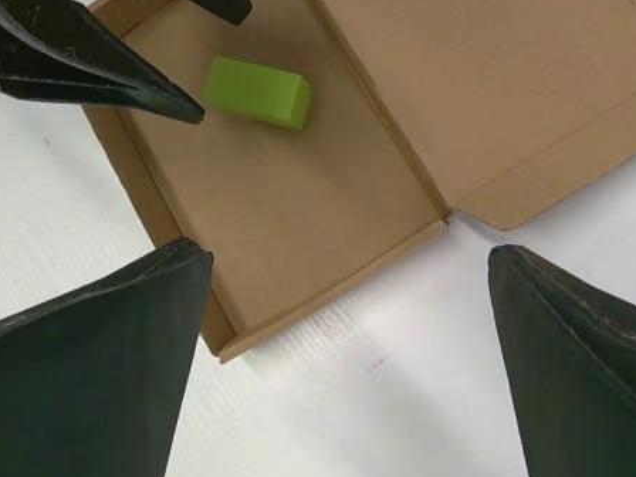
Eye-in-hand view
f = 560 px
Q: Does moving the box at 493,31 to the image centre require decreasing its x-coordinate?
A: yes
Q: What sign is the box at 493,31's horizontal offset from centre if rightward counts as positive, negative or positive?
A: positive
